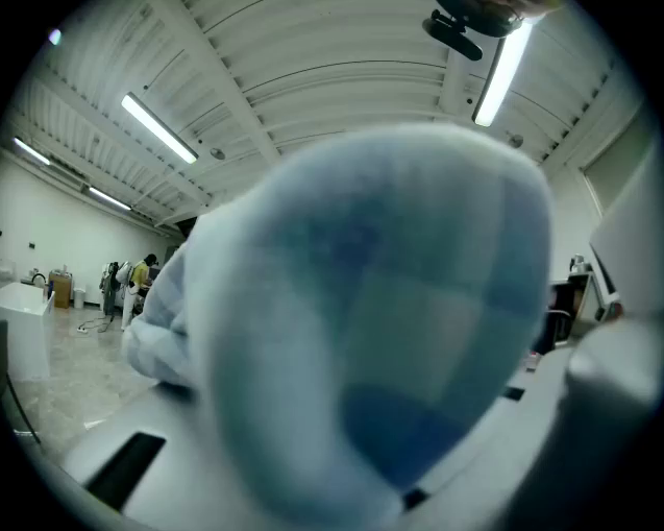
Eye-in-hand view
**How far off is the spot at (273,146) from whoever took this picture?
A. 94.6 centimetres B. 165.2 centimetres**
B

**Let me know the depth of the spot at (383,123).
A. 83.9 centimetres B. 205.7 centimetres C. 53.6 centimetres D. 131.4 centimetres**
D

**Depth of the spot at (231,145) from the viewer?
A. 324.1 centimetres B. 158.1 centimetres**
B

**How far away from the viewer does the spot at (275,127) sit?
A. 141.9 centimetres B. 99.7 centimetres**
A

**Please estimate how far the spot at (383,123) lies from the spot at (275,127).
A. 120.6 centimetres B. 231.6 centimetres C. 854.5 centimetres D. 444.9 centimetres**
A

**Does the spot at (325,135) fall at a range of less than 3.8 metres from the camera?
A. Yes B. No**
A

